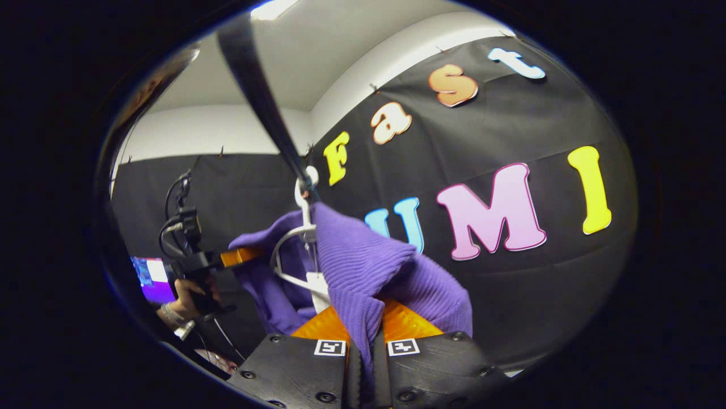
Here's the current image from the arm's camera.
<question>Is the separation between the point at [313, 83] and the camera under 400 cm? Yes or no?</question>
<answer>yes</answer>
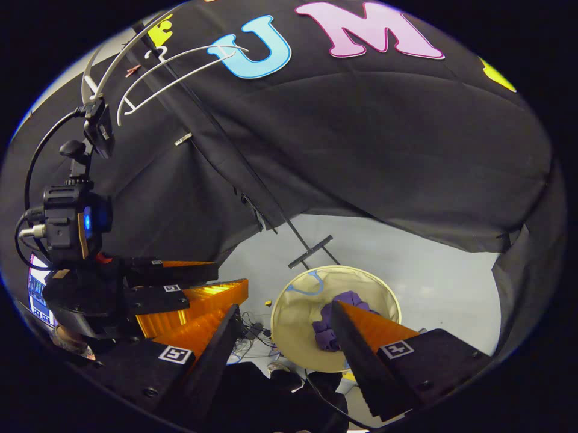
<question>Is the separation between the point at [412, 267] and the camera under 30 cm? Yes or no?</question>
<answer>no</answer>
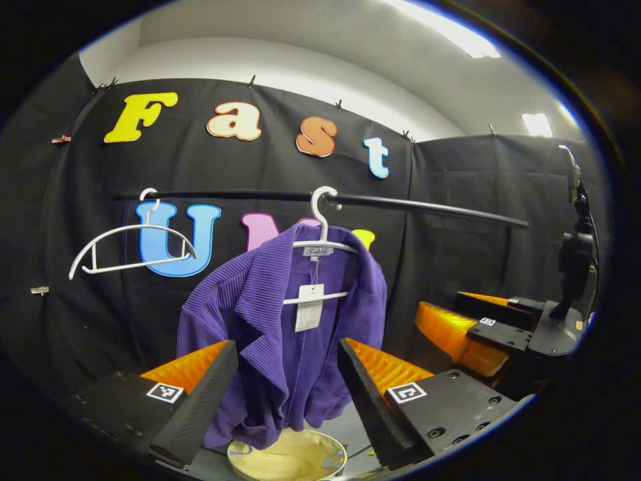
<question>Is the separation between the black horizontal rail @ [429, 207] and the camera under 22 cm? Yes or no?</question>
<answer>no</answer>
